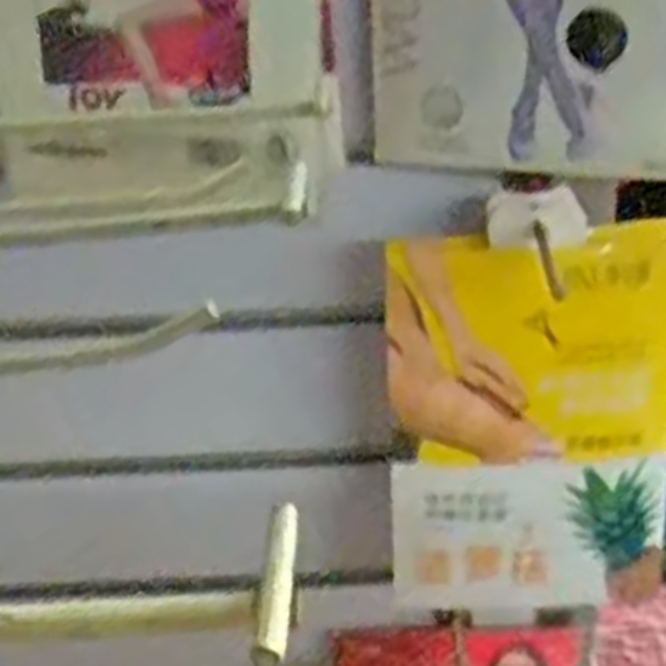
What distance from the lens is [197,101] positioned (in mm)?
541

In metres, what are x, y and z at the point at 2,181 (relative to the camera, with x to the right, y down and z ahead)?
(-0.170, -0.078, 0.587)

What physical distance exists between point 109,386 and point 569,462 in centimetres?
30.0

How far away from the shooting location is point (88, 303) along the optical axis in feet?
2.373

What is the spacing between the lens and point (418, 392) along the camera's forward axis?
2.120 ft

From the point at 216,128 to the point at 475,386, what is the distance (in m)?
0.209

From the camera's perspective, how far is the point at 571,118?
0.571 m

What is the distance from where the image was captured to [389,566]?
0.710 m

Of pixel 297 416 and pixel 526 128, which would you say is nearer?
pixel 526 128

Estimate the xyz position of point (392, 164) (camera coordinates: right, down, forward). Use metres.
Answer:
(0.033, -0.093, 0.619)

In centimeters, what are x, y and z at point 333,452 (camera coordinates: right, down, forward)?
(0.1, 7.5, 72.0)

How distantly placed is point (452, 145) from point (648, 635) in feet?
2.244

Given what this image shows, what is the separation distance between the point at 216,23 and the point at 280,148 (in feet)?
0.216

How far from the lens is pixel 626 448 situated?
0.649 meters

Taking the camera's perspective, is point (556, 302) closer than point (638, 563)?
Yes

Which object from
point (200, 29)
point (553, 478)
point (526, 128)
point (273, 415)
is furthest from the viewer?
point (273, 415)

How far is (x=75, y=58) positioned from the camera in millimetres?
541

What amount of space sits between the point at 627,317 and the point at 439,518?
16.7cm

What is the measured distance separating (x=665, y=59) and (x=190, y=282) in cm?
31.4

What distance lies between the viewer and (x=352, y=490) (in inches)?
28.64

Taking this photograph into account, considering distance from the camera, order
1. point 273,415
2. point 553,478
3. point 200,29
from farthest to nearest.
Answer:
1. point 273,415
2. point 553,478
3. point 200,29

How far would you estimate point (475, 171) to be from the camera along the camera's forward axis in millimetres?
608

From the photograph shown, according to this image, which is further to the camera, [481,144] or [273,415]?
[273,415]
